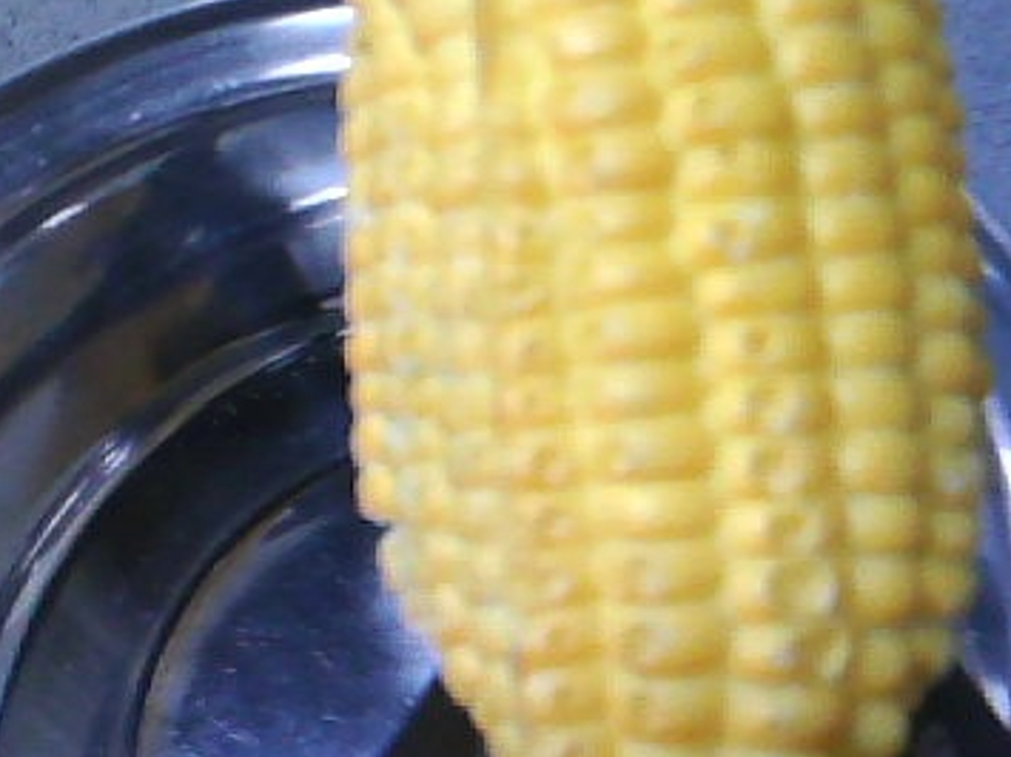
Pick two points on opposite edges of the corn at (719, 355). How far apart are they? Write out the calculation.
True size ≈ 4.3 cm
Edges: (348, 355), (981, 355)
Apparent size = 981 - 348 = 633 px
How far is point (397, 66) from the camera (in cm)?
9.1
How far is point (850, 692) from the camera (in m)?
0.082
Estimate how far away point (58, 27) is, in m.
0.464
